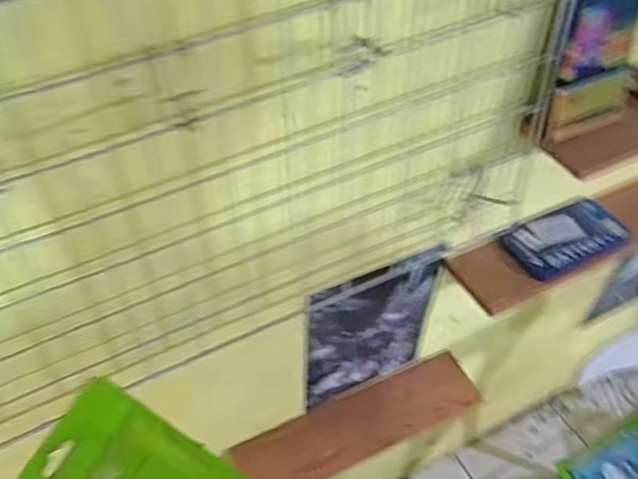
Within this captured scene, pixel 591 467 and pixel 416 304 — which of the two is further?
pixel 591 467

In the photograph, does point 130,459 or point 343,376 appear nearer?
point 130,459

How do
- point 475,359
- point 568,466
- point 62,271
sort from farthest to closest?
point 475,359
point 568,466
point 62,271

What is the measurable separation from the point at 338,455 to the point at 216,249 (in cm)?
49.8

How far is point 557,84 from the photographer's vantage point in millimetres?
630

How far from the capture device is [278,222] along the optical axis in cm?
61.1

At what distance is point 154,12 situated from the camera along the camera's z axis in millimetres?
402

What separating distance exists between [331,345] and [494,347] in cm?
44.6

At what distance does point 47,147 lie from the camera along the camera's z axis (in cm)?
42.2

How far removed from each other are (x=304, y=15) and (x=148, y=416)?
31.4 centimetres

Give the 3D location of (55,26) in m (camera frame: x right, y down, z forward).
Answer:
(-0.164, -0.133, 0.374)

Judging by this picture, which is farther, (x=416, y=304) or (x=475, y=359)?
(x=475, y=359)

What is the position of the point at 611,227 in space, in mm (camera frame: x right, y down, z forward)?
(397, -16, 860)

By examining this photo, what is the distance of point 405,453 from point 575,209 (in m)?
0.73

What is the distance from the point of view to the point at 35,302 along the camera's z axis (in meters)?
0.52

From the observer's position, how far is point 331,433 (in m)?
0.94

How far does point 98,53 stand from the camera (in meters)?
0.40

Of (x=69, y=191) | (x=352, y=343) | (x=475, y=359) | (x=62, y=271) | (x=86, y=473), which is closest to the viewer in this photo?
(x=86, y=473)

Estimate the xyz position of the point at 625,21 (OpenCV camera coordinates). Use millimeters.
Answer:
(300, -214, 622)

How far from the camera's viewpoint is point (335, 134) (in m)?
0.57

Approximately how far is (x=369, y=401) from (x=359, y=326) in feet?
0.60

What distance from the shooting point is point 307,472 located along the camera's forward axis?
3.060ft

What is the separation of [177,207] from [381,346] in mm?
483
